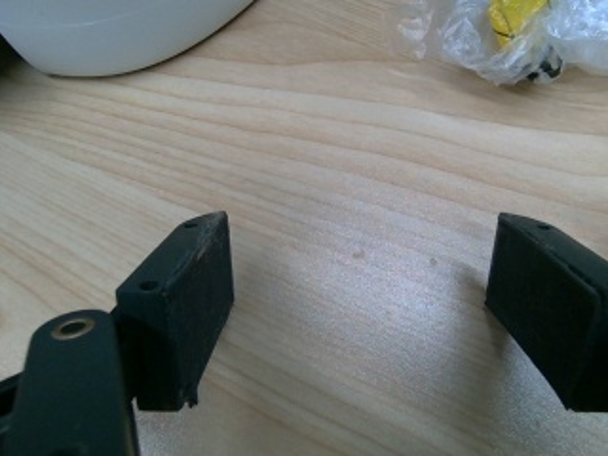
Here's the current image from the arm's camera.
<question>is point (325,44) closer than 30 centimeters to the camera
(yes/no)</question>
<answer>yes</answer>
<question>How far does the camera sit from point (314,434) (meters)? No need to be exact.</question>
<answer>about 0.09 meters</answer>
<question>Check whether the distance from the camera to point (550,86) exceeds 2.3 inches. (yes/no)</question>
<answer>yes</answer>
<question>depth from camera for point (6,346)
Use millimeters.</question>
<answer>about 104 millimeters</answer>
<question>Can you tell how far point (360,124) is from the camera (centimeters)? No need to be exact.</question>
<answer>about 13 centimeters</answer>
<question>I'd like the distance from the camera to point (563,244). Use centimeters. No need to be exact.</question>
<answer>about 7 centimeters</answer>
